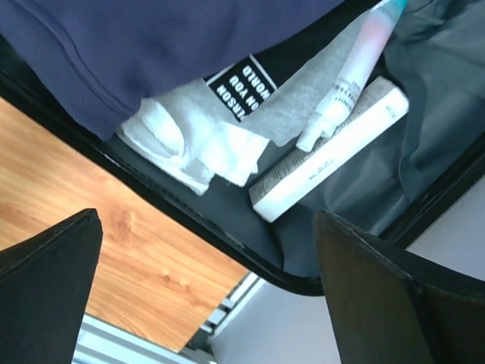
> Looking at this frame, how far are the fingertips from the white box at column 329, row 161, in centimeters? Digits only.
22.7
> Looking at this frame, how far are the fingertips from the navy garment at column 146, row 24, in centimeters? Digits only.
11.8
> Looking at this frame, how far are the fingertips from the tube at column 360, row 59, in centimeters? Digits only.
23.8
